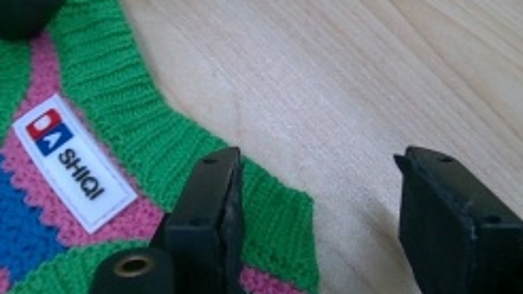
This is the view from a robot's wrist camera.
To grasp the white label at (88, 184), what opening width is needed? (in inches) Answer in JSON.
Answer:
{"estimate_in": 0.6}
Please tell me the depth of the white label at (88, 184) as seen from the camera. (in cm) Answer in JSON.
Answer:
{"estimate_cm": 11.4}
